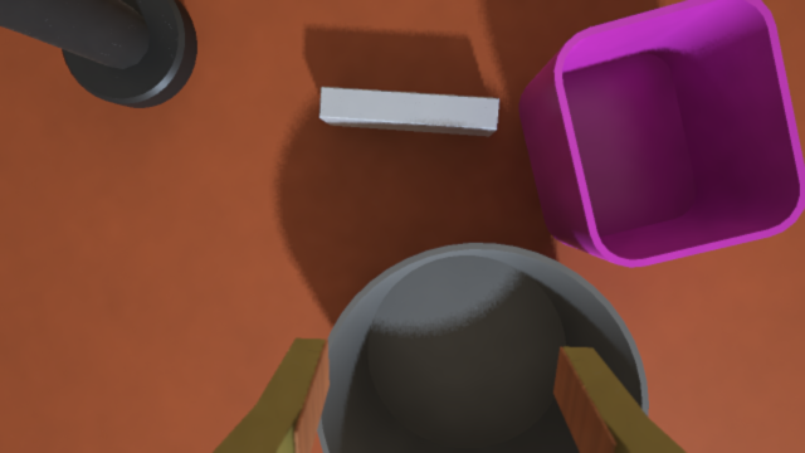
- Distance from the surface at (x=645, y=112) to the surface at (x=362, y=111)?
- 19 centimetres
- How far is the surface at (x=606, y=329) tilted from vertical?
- 9 deg
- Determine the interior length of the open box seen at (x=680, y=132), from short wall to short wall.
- 12 centimetres
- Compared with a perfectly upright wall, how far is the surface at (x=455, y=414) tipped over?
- 90 deg
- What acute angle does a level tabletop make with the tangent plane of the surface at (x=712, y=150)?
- 90 deg
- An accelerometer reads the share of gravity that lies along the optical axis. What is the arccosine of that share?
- 5 deg
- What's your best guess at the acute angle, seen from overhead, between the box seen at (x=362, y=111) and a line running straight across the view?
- 4 deg
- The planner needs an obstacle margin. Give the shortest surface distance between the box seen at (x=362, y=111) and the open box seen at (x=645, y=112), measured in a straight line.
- 2 centimetres
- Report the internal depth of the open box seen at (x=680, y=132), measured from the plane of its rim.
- 9 centimetres
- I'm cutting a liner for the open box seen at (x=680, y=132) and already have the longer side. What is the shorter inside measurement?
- 10 centimetres
